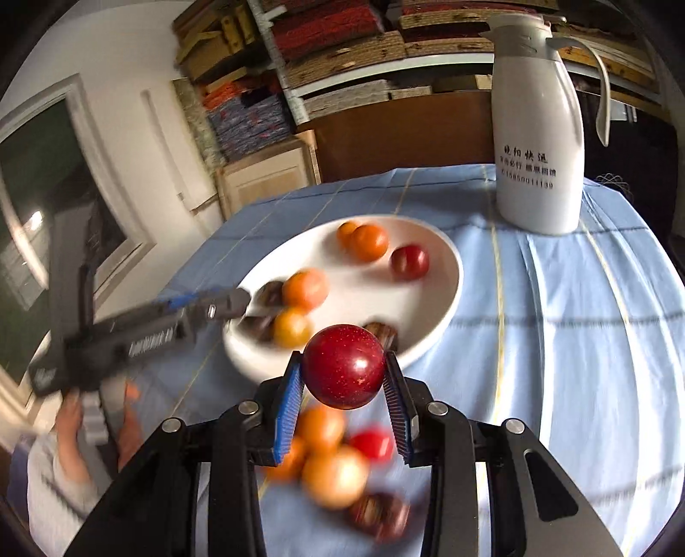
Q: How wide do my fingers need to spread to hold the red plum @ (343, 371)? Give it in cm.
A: 3.6 cm
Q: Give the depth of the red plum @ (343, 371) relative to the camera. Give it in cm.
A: 10.2 cm
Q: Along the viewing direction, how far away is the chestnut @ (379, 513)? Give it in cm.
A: 11.8 cm
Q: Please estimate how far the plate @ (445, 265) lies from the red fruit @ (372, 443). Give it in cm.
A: 18.1 cm
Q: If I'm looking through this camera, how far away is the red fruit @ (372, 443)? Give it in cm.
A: 15.3 cm
